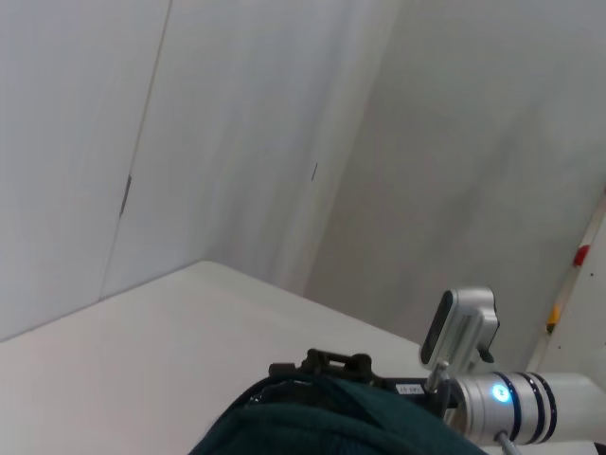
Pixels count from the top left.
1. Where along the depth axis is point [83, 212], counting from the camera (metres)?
0.53 m
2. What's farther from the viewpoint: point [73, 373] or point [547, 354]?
Point [547, 354]
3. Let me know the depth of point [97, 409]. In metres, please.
0.47 m
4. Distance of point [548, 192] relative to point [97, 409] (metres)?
1.26 m
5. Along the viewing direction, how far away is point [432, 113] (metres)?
1.46 m
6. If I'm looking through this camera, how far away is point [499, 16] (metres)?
1.39 m
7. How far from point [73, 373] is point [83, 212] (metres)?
0.14 m
